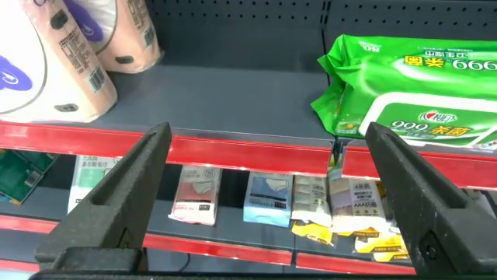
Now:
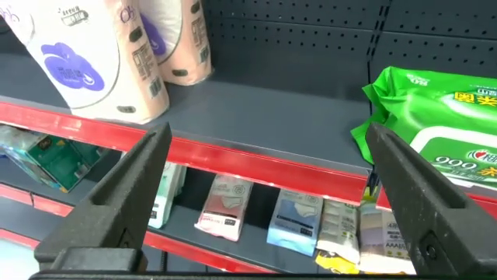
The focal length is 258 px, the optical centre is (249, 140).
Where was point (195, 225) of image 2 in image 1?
[169, 215]
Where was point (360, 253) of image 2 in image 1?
[332, 216]
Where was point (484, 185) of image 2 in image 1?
[435, 143]
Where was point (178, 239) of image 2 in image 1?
[154, 233]
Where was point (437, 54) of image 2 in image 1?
[386, 17]
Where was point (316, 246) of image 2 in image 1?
[291, 217]
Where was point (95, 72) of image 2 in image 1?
[16, 69]
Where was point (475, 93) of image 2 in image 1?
[423, 56]
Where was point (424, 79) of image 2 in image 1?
[376, 46]
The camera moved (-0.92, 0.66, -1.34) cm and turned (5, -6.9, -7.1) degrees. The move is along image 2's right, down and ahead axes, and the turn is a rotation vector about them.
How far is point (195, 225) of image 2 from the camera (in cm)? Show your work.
In image 1: (169, 215)
Lens distortion: small
Corrected for the turn = (169, 215) rotated by (-5, 6.9, 7.1) degrees = (190, 229)
Shift in x = 190 - 195 = -5 px, too small to triangulate
Depth ~ 67.1 cm
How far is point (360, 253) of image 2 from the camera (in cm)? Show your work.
In image 1: (332, 216)
Lens distortion: small
Corrected for the turn = (332, 216) rotated by (-5, 6.9, 7.1) degrees = (359, 258)
Shift in y = 258 - 253 = 5 px, too small to triangulate
Depth ~ 60.4 cm
